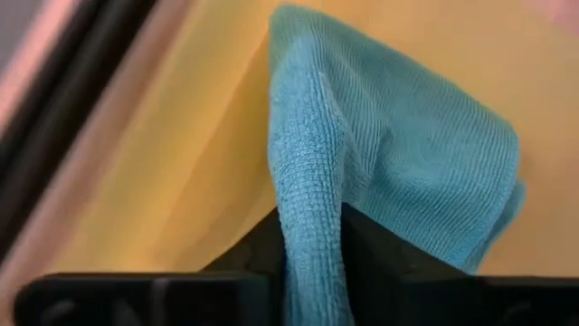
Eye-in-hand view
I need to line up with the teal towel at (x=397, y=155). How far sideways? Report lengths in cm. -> 3.9 cm right
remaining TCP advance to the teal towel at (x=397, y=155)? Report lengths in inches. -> 1.3 in
